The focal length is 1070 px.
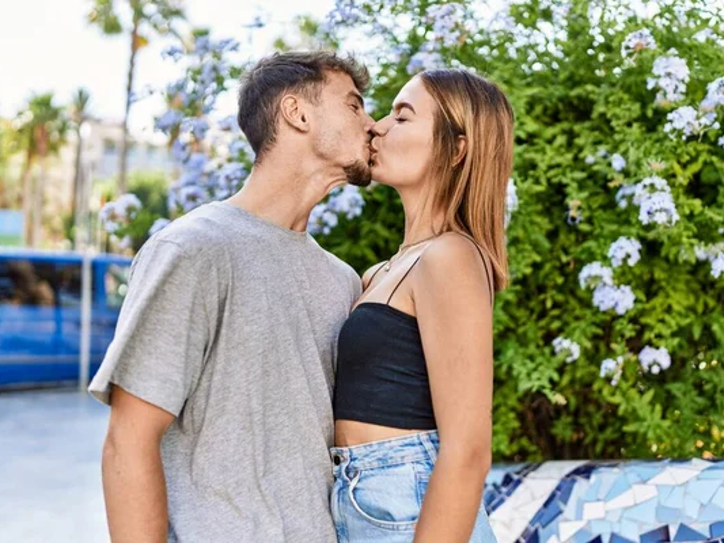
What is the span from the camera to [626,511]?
351 centimetres

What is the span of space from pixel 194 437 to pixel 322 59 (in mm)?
858

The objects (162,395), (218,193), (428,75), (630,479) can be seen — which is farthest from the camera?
(218,193)

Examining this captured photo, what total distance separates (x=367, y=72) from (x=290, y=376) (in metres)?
0.78

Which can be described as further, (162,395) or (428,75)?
(428,75)

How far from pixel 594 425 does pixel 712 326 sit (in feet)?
1.98

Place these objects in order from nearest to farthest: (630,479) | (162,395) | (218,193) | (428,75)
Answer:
(162,395)
(428,75)
(630,479)
(218,193)

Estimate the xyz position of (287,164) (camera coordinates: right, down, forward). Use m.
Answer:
(-0.15, -0.22, 2.19)

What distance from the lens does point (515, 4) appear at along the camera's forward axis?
412cm

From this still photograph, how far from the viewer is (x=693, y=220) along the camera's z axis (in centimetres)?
394

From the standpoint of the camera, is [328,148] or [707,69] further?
[707,69]

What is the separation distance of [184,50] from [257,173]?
9.40 feet

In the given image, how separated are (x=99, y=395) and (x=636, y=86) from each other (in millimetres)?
2779

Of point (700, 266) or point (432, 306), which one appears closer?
point (432, 306)

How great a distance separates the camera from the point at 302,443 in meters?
1.97

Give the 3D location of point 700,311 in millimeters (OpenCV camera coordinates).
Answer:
(1255, 149, 3971)

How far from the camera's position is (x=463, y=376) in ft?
6.15

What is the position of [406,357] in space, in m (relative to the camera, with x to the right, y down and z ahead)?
(0.08, 0.16, 1.98)

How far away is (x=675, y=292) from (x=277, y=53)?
2.21 meters

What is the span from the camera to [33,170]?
47515mm

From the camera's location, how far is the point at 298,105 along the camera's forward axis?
220 centimetres

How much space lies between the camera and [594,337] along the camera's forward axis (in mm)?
4114

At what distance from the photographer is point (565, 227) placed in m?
4.08
